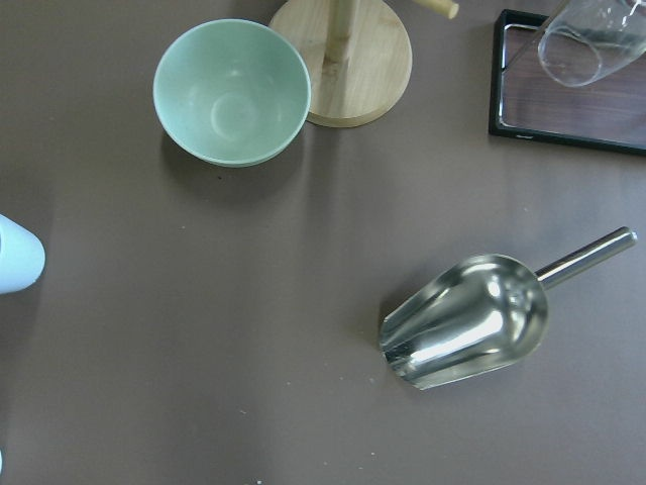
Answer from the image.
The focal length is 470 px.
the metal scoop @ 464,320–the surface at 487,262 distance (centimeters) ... 5.5
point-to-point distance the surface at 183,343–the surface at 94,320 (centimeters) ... 8.2
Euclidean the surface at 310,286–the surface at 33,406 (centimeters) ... 26.2
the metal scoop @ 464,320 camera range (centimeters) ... 41.0
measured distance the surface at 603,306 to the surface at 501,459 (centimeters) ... 17.6
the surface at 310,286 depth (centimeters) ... 43.6
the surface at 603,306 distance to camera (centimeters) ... 45.1
